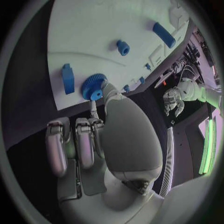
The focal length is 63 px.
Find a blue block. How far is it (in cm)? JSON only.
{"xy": [68, 78], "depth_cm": 5.5}
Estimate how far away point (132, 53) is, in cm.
9.6
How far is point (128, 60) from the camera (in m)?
0.105
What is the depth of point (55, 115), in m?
0.136
